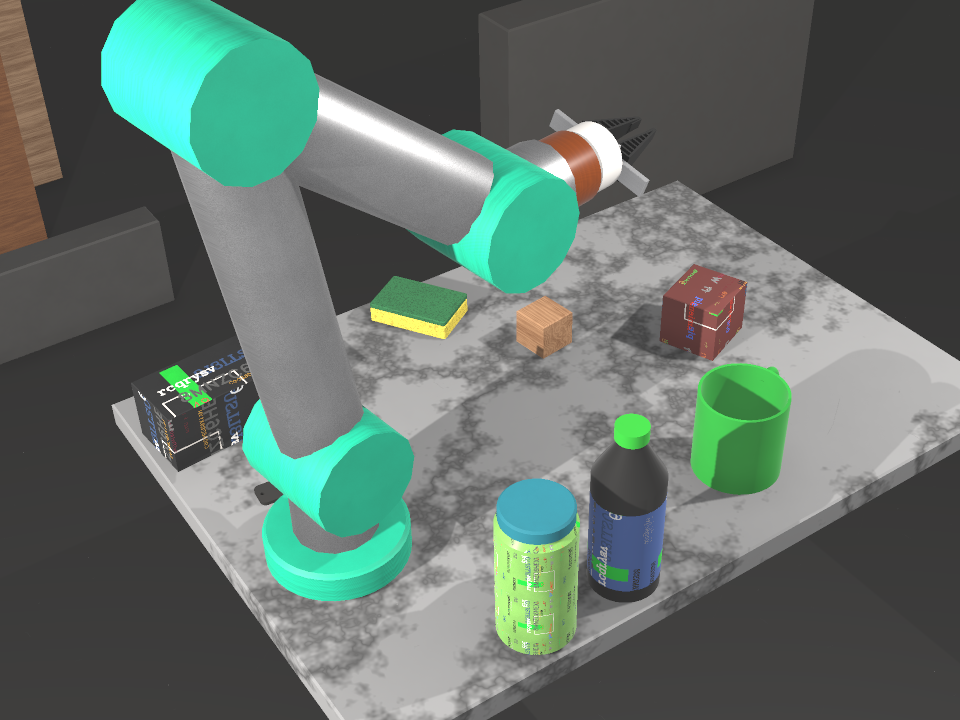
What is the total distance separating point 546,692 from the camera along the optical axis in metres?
2.240

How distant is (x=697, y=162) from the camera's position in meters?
3.354

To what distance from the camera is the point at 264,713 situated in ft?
7.278

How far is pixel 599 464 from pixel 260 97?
17.37 inches

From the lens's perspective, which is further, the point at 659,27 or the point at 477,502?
the point at 659,27

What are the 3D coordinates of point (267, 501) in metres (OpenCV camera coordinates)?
(-0.205, 0.137, 1.330)

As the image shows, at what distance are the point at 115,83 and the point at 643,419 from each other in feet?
1.630

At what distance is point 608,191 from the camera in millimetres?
3225

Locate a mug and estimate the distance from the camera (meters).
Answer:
(736, 442), 1.289 meters

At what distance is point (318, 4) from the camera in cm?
437.8

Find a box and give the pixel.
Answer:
[197,404]

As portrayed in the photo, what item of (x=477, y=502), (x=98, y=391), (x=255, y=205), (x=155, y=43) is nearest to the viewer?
(x=155, y=43)

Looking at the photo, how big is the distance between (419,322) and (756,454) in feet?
1.387

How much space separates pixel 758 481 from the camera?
1.322 m

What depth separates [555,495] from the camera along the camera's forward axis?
111.9cm

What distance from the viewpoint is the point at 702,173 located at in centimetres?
338.6

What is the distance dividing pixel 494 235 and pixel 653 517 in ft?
0.915

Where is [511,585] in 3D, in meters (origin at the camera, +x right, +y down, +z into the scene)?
(0.026, 0.185, 1.130)
